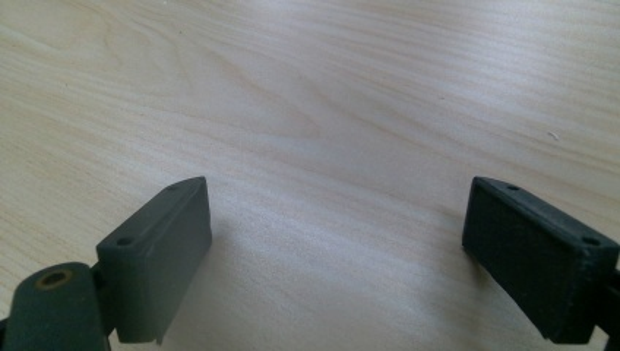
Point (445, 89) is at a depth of 12.9 centimeters.
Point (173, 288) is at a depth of 6.9 centimeters.
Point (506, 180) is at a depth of 10.9 centimeters.
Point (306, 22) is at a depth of 15.0 centimeters.
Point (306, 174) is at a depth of 11.2 centimeters.
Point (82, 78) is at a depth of 13.5 centimeters.
